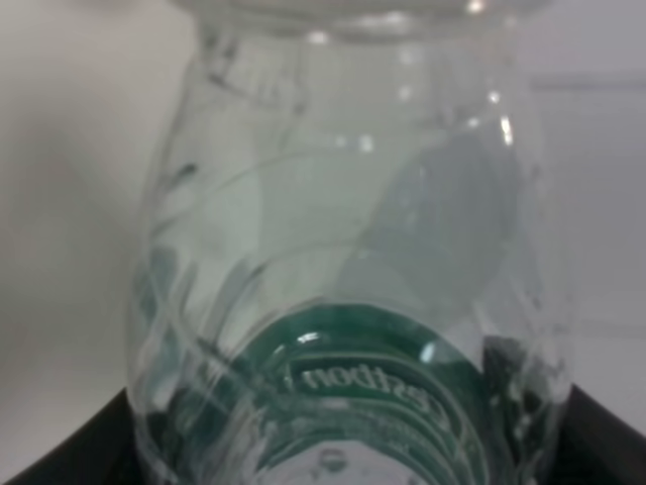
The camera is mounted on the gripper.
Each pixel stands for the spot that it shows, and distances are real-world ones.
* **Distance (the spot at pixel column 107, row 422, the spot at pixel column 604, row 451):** 0.068 m
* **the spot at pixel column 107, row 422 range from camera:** 0.090 m
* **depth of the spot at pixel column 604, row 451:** 0.079 m
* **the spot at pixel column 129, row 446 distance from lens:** 0.086 m
